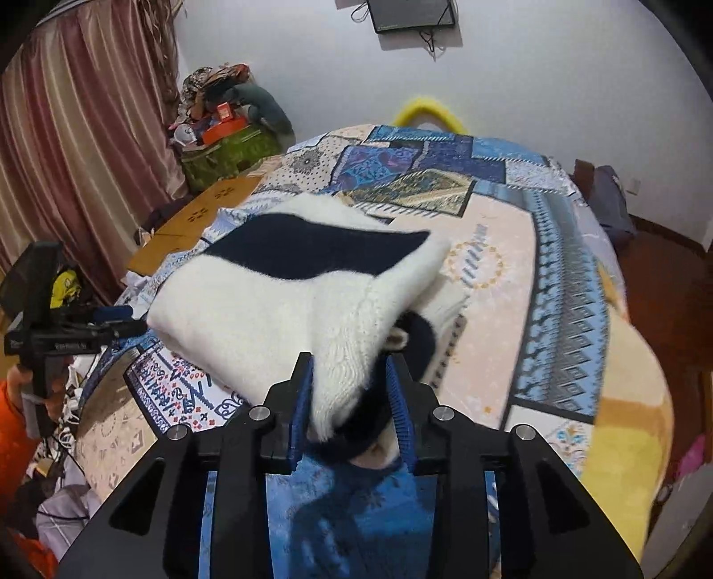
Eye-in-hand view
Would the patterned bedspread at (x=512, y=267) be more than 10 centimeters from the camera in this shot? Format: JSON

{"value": true}

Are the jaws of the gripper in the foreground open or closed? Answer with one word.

Open

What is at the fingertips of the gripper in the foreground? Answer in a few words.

A fluffy white and navy garment

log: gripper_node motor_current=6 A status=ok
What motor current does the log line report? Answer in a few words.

6 A

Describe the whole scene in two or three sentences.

A folded, fluffy white and dark navy garment is on or just above a bed with a patchwork-style patterned cover, in front of a black two-jawed gripper. At the left, a hand in an orange sleeve holds another black device. Striped curtains, a pile of belongings and a pale wall are in the background.

